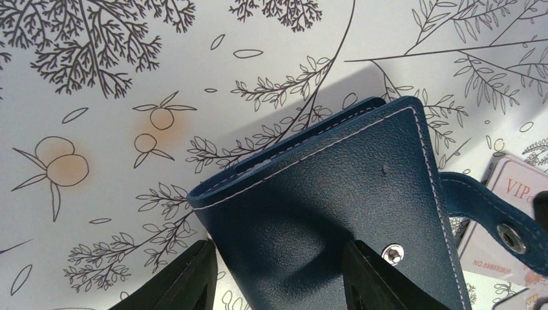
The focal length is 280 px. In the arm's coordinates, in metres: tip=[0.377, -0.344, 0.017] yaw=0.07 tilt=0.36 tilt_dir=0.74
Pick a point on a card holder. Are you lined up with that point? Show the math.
Card holder: at (335, 194)
Spot straight below the gripper: (280, 255)
Offset right in the picture ≈ 0.017 m
Offset up in the picture ≈ 0.023 m
Picture right, in the arm's axes = (cos(yaw), sin(yaw)) = (cos(0.07), sin(0.07)) = (0.998, 0.070)
Picture up, in the arm's axes = (-sin(yaw), cos(yaw)) = (-0.070, 0.998)
Move = offset right × picture right + offset up × picture up = 0.017 × (0.998, 0.070) + 0.023 × (-0.070, 0.998) = (0.015, 0.024) m
New position = tip + move = (0.377, -0.344) + (0.015, 0.024) = (0.392, -0.320) m
Distance to move = √(0.015² + 0.024²) = 0.028 m
Lined up (within 0.02 m)? 0.028 ≥ 0.02, so no
